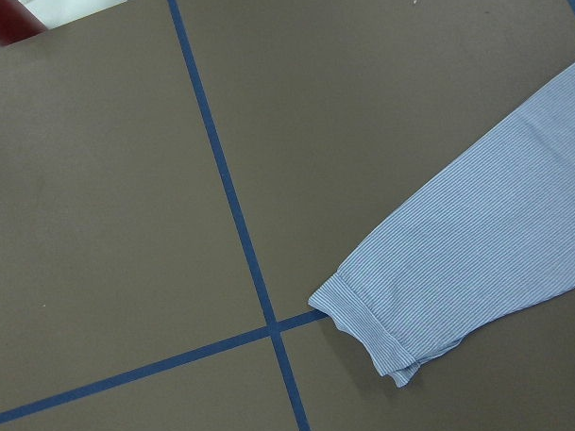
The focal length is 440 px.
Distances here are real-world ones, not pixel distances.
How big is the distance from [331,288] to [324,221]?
0.219ft

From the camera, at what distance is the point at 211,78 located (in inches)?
18.86

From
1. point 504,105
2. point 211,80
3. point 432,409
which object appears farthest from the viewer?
point 211,80

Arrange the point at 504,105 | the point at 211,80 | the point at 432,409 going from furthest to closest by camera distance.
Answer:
the point at 211,80 → the point at 504,105 → the point at 432,409

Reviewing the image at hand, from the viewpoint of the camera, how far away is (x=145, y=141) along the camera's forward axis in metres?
0.47

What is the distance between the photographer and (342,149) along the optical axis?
0.45 meters

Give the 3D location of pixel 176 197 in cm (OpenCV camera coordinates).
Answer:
(-11.6, -1.9, 45.9)

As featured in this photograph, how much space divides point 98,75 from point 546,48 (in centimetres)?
47.8

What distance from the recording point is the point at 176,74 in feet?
1.59

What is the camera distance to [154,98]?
48.2 centimetres

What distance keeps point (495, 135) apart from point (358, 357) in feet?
0.84

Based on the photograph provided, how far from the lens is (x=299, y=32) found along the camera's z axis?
18.83 inches

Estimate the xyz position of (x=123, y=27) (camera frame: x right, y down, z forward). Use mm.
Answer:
(-187, -214, 501)

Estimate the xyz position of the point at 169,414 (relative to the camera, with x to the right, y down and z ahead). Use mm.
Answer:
(-114, 193, 422)

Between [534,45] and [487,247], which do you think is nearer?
[487,247]

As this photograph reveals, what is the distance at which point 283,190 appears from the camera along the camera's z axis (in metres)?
0.45

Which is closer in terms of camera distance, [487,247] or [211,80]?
[487,247]

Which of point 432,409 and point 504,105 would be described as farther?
point 504,105

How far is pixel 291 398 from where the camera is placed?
414 millimetres

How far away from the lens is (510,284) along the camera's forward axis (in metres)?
0.41

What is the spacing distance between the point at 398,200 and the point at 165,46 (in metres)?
0.31

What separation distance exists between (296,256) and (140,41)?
300 mm

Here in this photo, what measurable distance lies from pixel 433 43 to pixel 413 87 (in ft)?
0.17
